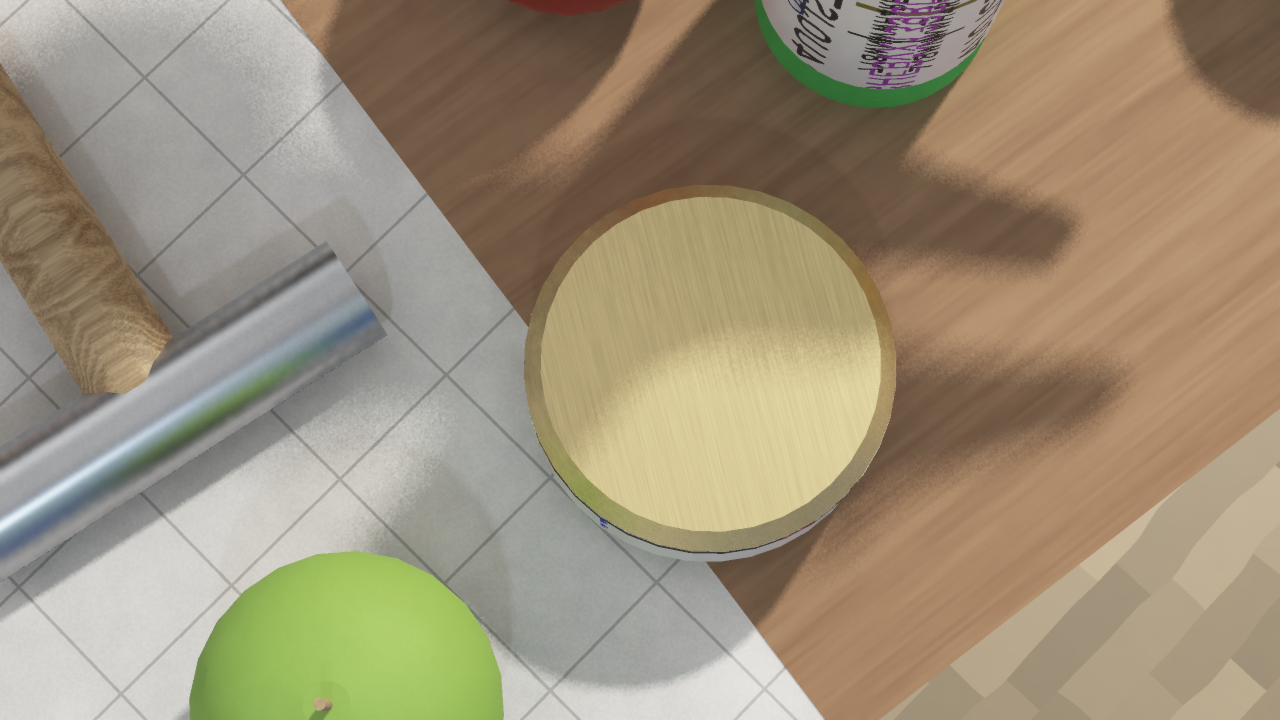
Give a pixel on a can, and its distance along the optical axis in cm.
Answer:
[709,372], 46.0 cm

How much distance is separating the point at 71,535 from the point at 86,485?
0.02 m

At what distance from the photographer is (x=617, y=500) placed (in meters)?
0.46

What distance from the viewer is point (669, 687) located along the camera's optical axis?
48.2 cm

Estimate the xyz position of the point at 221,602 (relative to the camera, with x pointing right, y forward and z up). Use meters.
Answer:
(-0.100, 0.485, -0.058)

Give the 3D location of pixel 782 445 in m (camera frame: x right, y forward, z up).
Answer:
(0.032, 0.457, -0.019)

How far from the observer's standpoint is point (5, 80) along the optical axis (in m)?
0.49

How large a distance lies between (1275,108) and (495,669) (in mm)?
239

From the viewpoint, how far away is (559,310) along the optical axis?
0.46 metres

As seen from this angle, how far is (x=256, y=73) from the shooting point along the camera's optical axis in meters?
0.51

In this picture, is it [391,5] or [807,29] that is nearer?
[807,29]

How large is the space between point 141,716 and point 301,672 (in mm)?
79

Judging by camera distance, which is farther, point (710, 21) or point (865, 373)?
point (710, 21)

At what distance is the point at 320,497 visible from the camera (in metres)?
0.49

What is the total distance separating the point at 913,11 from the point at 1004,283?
0.286 ft

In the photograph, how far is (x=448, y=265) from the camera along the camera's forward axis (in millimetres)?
501

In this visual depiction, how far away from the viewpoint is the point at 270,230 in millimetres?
502
